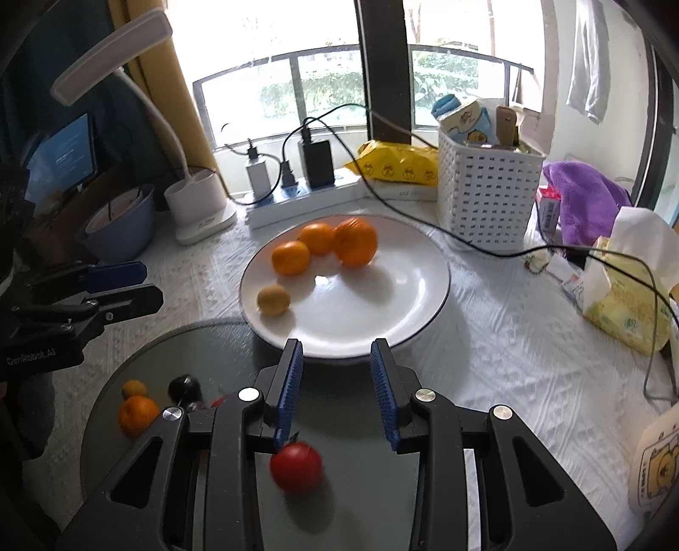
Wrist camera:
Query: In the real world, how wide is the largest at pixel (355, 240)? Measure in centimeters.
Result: around 4.1 centimeters
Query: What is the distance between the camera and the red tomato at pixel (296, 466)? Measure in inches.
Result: around 4.3 inches
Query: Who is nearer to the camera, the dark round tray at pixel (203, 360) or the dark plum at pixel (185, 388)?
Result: the dark plum
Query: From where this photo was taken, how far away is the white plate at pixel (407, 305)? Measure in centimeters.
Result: around 20.5 centimeters
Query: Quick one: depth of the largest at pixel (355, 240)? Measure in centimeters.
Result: around 23.2 centimeters
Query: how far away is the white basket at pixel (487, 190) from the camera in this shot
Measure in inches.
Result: around 8.0 inches
